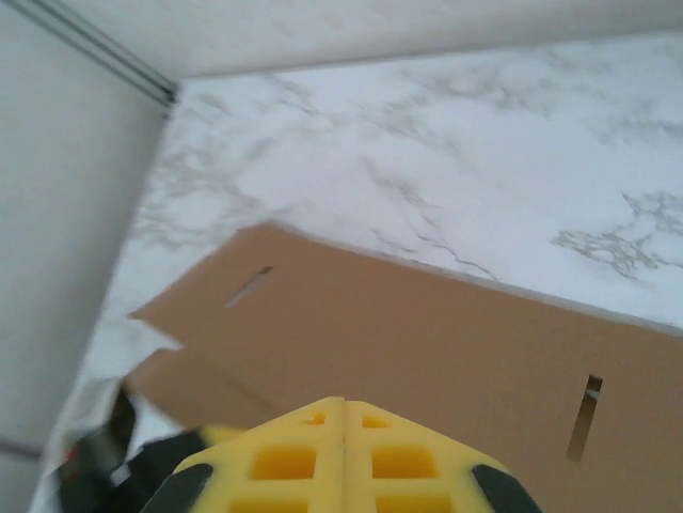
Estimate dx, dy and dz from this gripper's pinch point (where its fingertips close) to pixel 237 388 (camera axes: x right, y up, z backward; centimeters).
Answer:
(-7.6, -5.7, -21.1)

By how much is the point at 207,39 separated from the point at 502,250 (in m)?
0.439

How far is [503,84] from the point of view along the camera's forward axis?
36.6cm

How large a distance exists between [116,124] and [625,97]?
2.137ft

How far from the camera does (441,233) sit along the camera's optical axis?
361mm

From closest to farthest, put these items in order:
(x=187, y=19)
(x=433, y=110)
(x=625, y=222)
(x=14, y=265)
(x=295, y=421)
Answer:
(x=295, y=421)
(x=625, y=222)
(x=433, y=110)
(x=187, y=19)
(x=14, y=265)

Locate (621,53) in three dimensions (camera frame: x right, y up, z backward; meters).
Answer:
(0.217, 0.159, -0.322)

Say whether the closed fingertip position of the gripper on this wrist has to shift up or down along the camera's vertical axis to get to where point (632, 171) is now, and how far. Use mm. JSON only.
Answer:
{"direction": "up", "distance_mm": 99}

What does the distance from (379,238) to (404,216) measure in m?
0.031

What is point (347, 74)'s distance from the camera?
1.529ft

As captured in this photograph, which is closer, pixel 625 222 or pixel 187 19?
pixel 625 222

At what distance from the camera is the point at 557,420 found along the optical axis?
0.243m

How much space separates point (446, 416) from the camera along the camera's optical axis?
0.864 feet

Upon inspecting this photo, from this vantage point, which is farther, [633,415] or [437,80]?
[437,80]

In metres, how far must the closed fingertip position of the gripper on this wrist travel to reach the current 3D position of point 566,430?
0.203

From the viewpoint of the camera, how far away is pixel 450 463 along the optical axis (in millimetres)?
63

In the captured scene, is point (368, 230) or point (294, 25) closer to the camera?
point (368, 230)

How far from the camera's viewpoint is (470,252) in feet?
1.130

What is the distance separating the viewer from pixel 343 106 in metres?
0.456

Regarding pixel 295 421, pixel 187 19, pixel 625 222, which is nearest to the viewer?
pixel 295 421

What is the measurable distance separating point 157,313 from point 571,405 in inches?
13.36

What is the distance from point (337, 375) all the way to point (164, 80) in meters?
0.585

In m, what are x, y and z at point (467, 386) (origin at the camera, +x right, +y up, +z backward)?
(0.083, -0.082, -0.274)

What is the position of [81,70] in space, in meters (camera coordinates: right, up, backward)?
(-0.366, 0.268, -0.587)

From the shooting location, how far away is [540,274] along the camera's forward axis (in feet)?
1.026

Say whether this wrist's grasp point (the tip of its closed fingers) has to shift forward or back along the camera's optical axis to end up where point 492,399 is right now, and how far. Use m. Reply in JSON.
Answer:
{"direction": "forward", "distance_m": 0.170}

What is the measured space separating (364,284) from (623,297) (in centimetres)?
19.0
